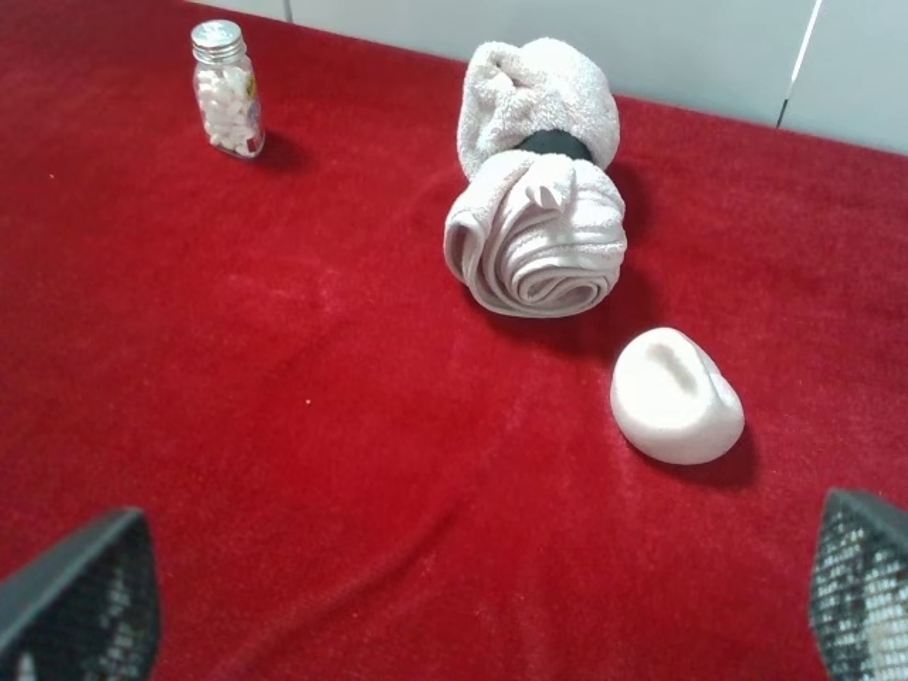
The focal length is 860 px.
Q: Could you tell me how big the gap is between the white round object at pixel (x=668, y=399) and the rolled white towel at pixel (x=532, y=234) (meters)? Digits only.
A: 0.038
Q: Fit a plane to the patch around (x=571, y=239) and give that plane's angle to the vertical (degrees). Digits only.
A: 49
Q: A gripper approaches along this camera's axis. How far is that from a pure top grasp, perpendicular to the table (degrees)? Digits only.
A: 40
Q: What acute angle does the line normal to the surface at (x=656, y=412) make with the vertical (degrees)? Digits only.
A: 34
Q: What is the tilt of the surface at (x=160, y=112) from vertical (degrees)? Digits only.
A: 90
